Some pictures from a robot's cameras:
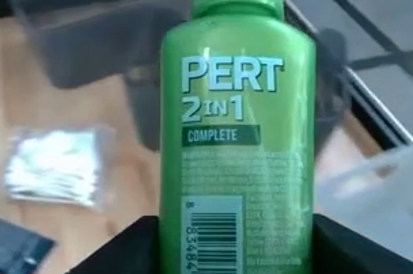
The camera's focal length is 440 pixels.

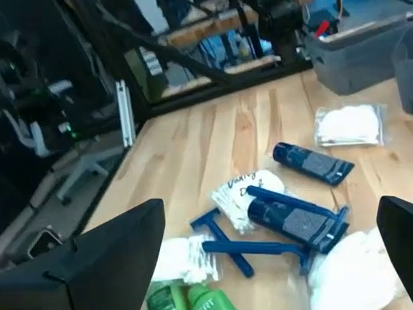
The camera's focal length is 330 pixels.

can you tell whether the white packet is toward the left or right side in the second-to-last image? Left
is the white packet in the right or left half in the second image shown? Right
